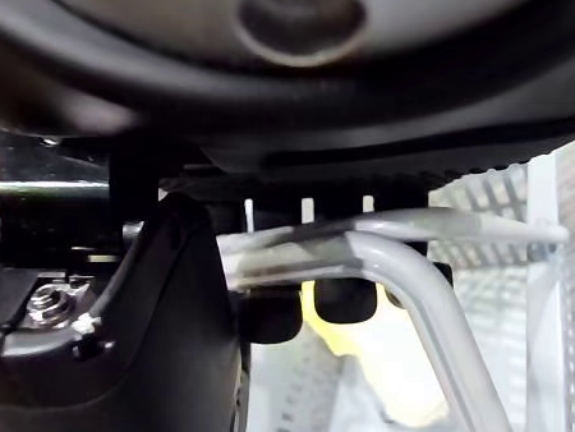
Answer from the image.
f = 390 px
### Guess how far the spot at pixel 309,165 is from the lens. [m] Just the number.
0.068

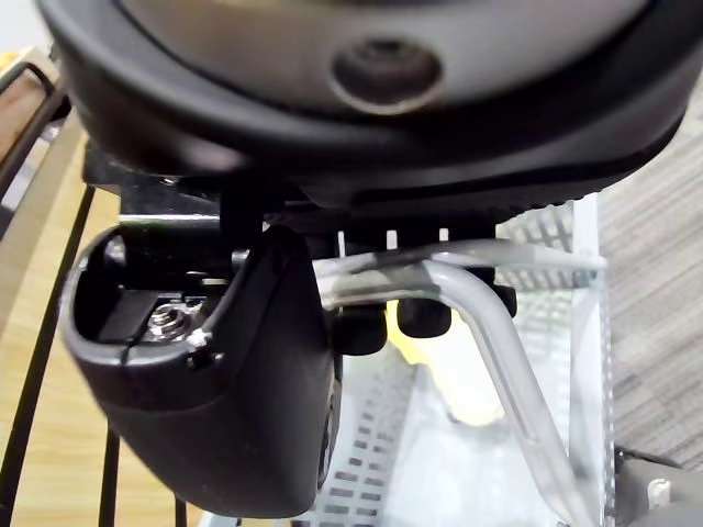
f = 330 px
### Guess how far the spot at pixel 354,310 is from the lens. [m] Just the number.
0.101

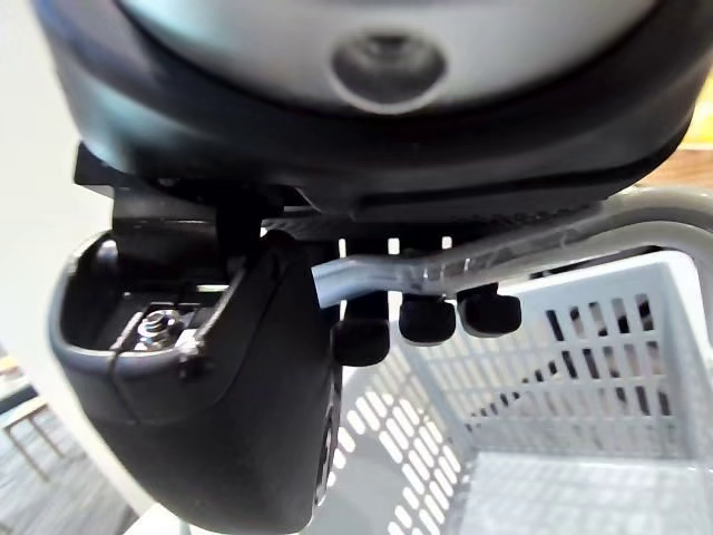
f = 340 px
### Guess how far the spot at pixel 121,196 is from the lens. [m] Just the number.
0.062

